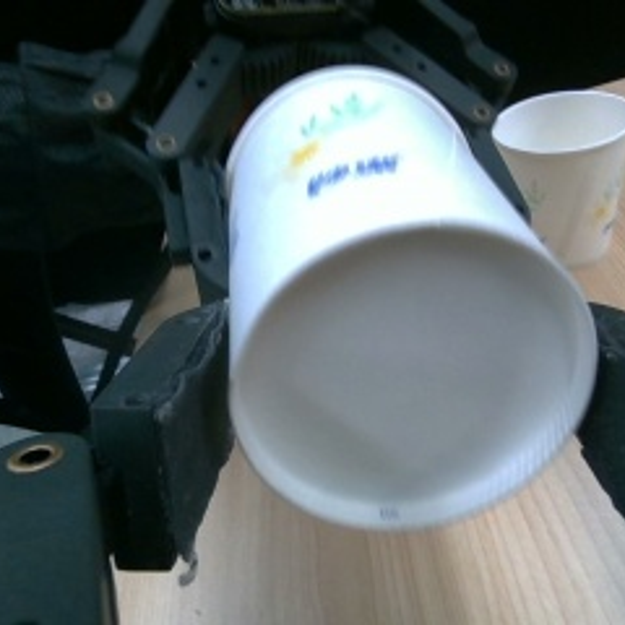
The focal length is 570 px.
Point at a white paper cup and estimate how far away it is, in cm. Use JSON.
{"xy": [412, 332], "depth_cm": 9.0}
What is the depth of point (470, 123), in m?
0.163
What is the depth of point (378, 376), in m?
0.092
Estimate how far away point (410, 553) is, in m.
0.227
